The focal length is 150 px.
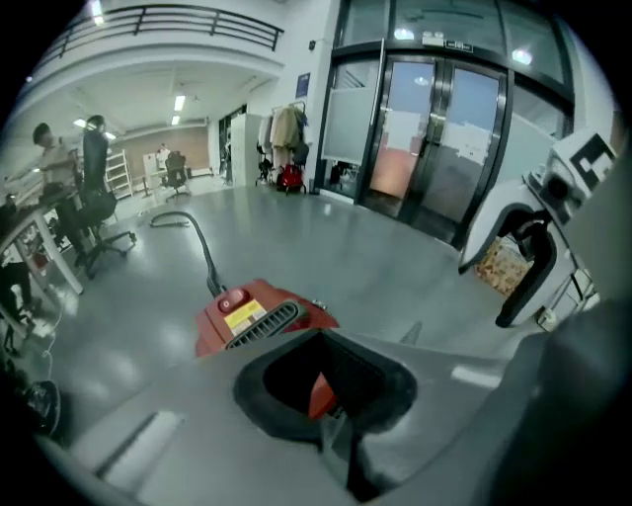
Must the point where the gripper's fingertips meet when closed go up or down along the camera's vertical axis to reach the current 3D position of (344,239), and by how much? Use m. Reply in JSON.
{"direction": "up", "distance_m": 0.181}

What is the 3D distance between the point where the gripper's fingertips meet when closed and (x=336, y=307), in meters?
0.646

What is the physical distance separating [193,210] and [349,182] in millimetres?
2346

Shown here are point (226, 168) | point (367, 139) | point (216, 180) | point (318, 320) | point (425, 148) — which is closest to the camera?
point (318, 320)

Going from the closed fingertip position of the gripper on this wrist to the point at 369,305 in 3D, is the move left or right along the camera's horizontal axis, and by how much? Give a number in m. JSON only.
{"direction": "right", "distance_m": 0.276}

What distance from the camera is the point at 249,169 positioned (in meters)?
2.871

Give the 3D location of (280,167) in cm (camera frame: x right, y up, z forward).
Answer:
(-58.6, 144.5, 223.4)

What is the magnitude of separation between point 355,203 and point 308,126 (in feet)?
4.429

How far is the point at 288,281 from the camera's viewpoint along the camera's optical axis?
0.823m

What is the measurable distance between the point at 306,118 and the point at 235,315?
8.963ft

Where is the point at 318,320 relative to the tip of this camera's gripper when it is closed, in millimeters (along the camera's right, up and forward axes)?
(-5, -47, 102)

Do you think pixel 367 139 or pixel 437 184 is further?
pixel 367 139

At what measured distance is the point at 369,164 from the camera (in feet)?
6.202

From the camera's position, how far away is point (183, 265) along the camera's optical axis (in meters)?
0.785

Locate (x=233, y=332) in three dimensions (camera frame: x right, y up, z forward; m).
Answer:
(-0.115, -0.109, 0.177)

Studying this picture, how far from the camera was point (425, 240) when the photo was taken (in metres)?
1.519

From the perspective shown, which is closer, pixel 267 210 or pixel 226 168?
pixel 267 210

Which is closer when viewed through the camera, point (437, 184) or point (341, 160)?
point (437, 184)

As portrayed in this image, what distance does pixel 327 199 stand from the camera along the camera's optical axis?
7.733 feet

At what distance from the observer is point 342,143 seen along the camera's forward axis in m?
2.036

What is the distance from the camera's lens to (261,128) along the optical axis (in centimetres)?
200.3

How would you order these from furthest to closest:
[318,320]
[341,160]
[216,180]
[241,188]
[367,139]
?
1. [216,180]
2. [241,188]
3. [341,160]
4. [367,139]
5. [318,320]

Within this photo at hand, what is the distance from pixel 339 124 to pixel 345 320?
270.1 centimetres

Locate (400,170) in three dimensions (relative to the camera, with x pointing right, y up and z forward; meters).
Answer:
(1.108, 1.102, 1.649)

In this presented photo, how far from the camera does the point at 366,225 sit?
1.622 meters

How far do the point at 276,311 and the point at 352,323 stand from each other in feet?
1.886

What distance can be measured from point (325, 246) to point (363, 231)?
0.556 m
